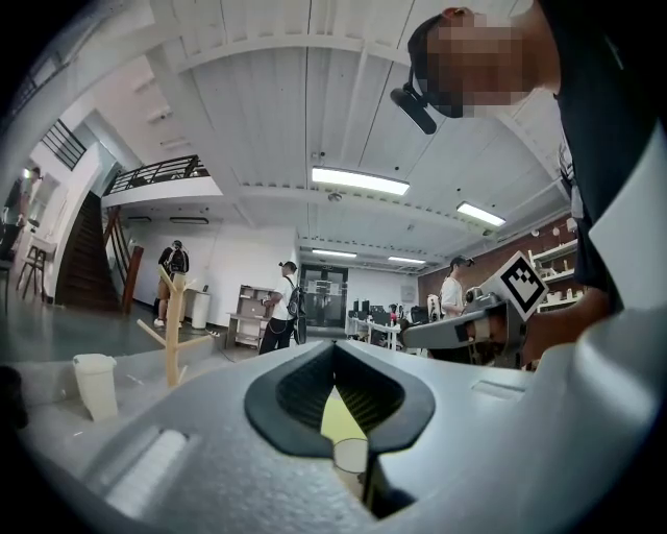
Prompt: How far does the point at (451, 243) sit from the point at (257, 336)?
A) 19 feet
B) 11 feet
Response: A

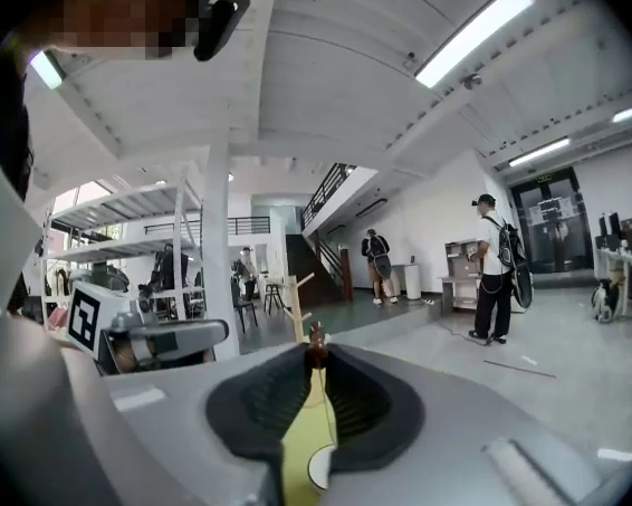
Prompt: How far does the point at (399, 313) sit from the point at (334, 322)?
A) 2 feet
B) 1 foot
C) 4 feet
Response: C

